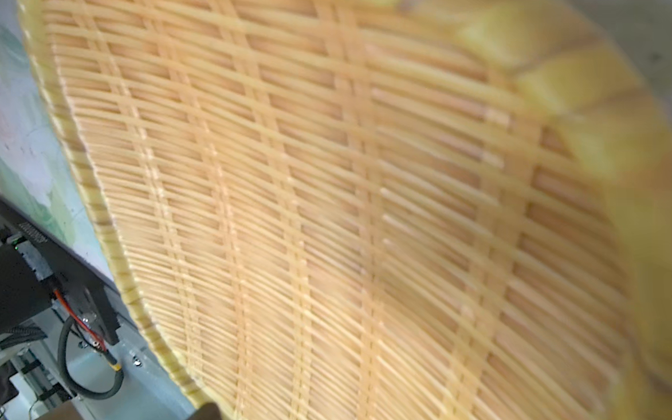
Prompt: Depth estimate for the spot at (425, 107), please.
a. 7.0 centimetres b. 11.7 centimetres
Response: a.

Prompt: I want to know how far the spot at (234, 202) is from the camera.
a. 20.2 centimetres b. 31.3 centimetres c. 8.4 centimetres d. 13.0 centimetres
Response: d.

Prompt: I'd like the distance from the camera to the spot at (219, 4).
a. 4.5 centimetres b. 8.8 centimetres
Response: b.

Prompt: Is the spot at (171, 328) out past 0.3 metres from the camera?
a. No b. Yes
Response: a.

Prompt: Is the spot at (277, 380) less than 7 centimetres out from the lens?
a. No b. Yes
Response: a.

